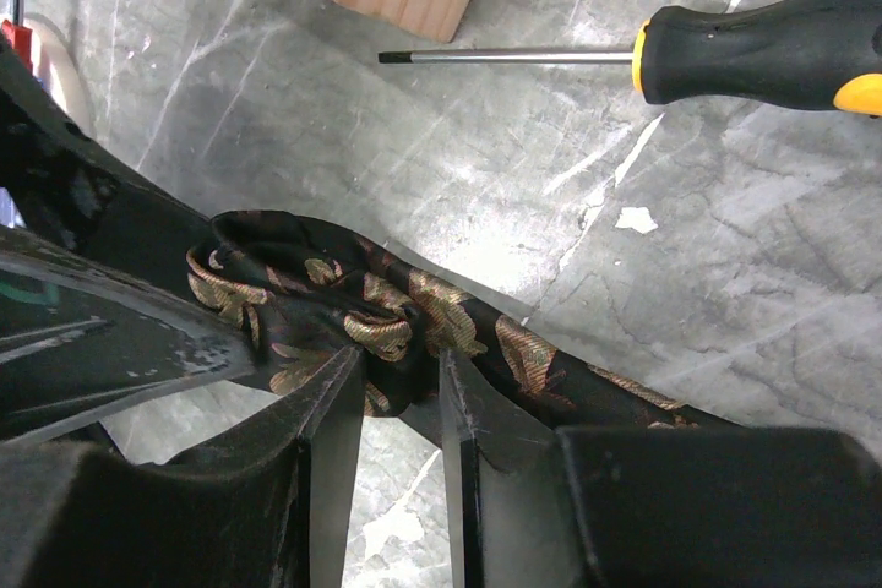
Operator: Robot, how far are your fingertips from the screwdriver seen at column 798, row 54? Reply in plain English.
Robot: 109mm in a straight line.
